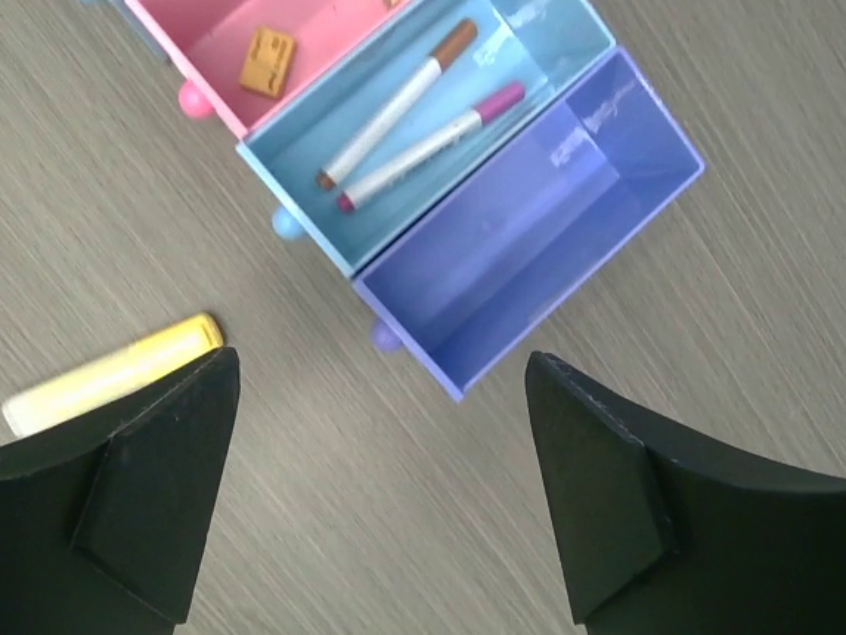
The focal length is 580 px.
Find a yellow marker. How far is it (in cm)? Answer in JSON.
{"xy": [84, 389], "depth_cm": 30.4}
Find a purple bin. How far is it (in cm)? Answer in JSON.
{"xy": [533, 222], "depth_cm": 33.8}
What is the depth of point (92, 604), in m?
0.08
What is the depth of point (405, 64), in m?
0.32
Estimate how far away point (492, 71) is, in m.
0.33
